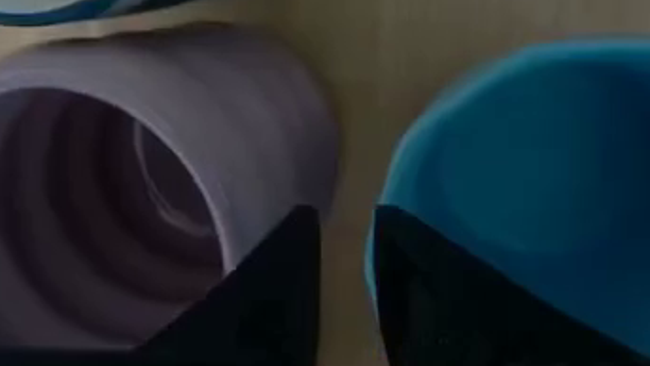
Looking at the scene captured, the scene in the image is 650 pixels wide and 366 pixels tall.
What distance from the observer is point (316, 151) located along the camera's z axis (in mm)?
167

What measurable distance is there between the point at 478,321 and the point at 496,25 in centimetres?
15.0

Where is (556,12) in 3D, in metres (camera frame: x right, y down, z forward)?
(0.073, -0.054, 0.192)

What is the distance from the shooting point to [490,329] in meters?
0.065

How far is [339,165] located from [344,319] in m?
0.058

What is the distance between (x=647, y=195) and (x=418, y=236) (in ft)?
0.281

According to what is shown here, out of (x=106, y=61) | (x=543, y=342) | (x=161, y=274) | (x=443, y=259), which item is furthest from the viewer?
(x=161, y=274)

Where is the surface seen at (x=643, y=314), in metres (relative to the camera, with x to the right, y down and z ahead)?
(0.069, 0.028, 0.138)

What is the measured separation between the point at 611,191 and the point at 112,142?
5.41 inches

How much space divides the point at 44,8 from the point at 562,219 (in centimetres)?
14.1

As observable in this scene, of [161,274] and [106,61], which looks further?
[161,274]

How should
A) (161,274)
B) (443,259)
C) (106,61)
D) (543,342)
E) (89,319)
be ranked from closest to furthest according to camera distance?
(543,342) < (443,259) < (106,61) < (89,319) < (161,274)

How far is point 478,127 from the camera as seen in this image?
0.565 feet

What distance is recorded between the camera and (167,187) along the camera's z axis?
0.646 feet

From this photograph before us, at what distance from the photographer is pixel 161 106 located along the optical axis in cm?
10.7

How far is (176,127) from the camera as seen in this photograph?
4.19 inches

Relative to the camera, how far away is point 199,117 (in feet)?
0.370

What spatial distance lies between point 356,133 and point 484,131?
0.168 ft

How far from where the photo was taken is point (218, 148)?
11.2cm

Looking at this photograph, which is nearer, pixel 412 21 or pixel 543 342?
pixel 543 342

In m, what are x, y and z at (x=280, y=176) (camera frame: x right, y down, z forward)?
(-0.010, -0.002, 0.131)

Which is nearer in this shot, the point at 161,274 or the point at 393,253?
the point at 393,253

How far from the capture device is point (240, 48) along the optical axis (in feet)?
0.525
